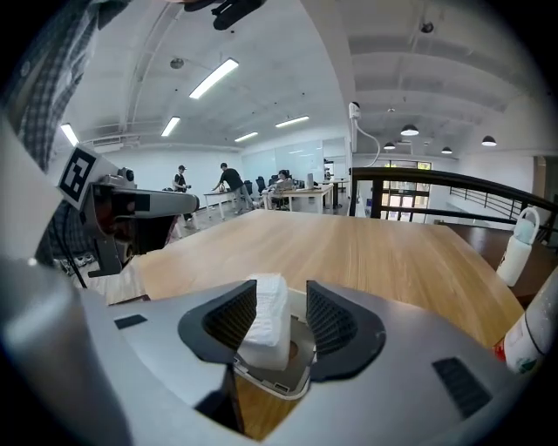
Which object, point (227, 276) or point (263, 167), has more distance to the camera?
point (263, 167)
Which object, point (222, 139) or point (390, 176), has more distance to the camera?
point (222, 139)
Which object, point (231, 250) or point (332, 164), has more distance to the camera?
point (332, 164)
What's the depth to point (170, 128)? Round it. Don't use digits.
two hundred fifty-five centimetres
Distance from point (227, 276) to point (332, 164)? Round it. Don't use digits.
five hundred seventy centimetres
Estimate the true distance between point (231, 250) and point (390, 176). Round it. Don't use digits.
eighty-eight centimetres
